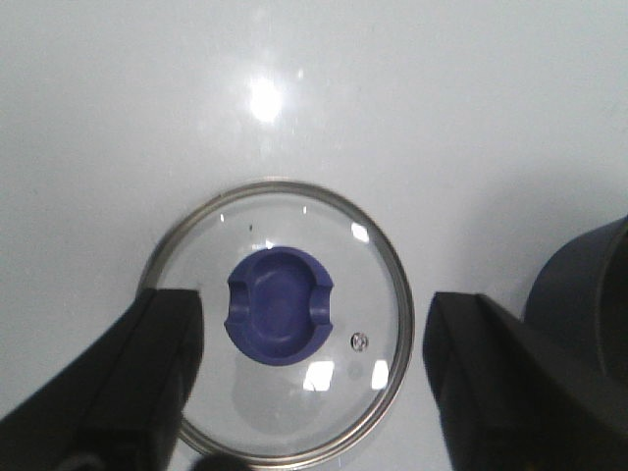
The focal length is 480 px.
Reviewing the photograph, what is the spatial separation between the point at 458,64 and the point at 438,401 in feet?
1.044

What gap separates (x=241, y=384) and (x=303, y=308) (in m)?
0.073

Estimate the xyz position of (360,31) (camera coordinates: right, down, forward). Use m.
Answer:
(0.035, -0.138, 0.367)

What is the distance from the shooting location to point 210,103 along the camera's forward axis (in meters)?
0.342

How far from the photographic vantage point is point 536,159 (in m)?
0.352

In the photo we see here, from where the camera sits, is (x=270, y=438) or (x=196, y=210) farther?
(x=196, y=210)

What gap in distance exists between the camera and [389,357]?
11.95 inches

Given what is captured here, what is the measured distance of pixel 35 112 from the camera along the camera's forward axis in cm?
32.9

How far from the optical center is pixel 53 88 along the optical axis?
1.096 ft

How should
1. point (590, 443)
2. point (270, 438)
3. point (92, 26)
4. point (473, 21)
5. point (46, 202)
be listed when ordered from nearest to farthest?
point (590, 443) → point (270, 438) → point (46, 202) → point (92, 26) → point (473, 21)

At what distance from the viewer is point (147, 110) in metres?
0.336

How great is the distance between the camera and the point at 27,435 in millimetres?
68

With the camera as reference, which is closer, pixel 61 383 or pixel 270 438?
pixel 61 383

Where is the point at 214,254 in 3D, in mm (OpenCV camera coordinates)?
(-65, 27, 313)

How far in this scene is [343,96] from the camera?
0.352 m

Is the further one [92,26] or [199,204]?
[92,26]

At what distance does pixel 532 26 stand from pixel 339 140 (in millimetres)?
184

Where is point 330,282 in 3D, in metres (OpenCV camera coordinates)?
(0.008, 0.037, 0.258)

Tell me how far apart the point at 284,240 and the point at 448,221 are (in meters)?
0.115

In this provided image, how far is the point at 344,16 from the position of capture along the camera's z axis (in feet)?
1.211

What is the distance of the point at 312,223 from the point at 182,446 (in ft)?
0.505

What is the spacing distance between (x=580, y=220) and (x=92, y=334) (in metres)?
0.332

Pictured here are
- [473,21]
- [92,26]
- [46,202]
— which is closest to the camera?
[46,202]
